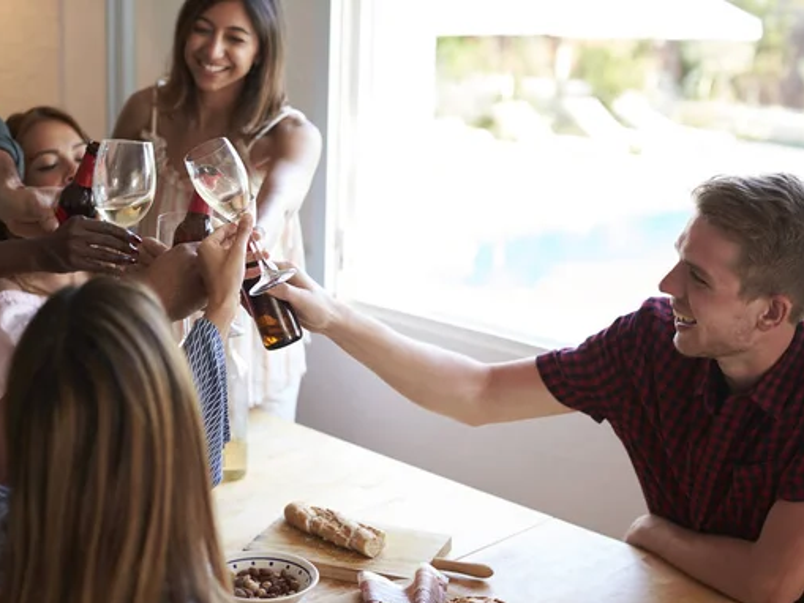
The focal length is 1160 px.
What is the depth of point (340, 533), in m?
1.635
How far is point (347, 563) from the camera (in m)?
1.624
